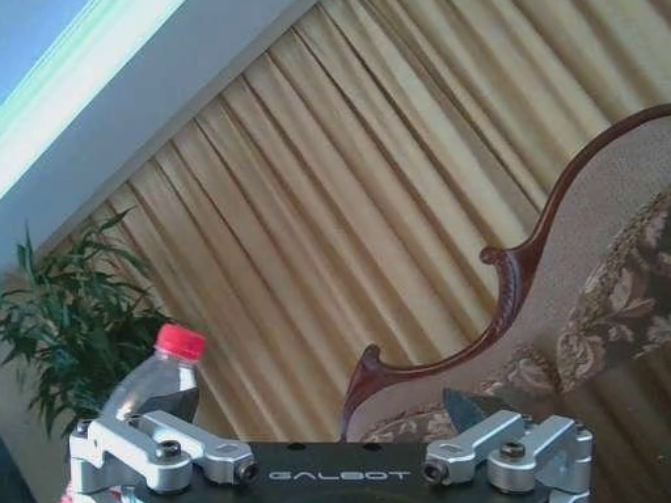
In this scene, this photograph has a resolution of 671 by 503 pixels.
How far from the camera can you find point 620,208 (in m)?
1.59

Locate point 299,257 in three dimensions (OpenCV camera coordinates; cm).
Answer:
(-17.9, 3.1, 252.3)

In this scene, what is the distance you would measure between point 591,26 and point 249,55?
4.757ft

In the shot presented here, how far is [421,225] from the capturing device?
7.663 feet

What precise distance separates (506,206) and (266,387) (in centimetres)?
145.0

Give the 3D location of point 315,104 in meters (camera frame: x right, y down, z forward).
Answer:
(-0.099, -0.693, 2.456)

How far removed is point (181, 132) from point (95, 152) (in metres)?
0.53

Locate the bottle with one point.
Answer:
(155, 387)

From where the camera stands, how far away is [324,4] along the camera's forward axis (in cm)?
241.1

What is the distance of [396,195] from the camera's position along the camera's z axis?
2362 millimetres

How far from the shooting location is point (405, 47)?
7.592 feet

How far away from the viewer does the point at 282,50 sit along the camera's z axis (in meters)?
2.49

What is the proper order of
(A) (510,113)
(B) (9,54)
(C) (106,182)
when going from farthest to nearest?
(C) (106,182) > (A) (510,113) > (B) (9,54)

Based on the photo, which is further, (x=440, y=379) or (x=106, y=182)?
(x=106, y=182)

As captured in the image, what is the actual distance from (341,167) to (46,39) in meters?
1.29

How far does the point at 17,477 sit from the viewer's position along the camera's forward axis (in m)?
2.05

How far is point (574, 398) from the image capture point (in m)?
1.43

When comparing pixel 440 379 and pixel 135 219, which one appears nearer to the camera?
pixel 440 379
